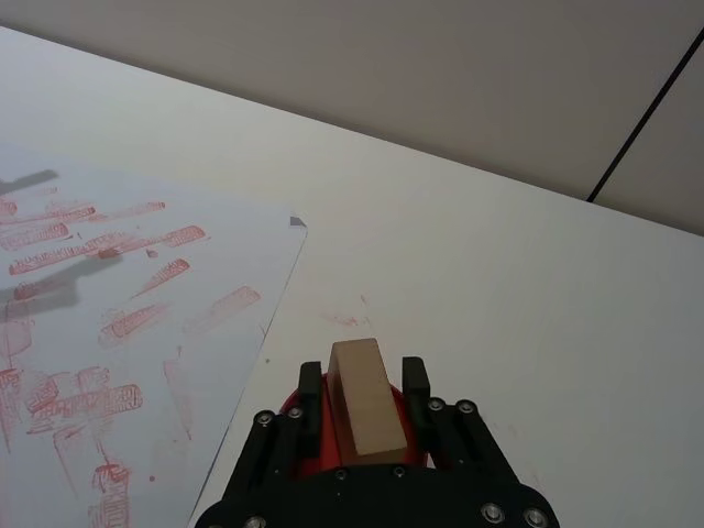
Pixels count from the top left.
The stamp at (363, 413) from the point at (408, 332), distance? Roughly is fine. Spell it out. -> One hundred eleven millimetres.
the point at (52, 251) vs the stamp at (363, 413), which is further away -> The point at (52, 251).
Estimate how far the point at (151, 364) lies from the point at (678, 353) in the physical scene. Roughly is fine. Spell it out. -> Two hundred ninety-eight millimetres.
